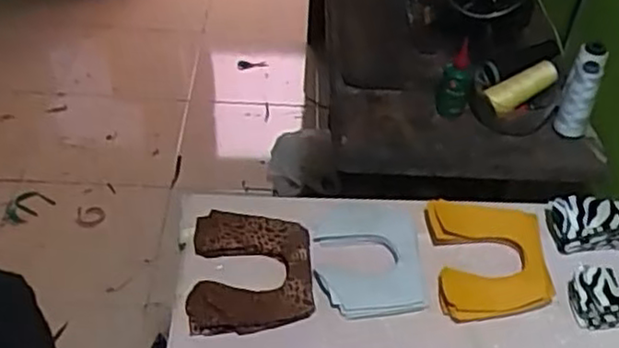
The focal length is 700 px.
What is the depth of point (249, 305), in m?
0.764
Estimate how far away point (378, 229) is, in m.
0.794
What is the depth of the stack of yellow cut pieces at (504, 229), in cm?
80.3
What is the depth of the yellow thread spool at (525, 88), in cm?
99.9
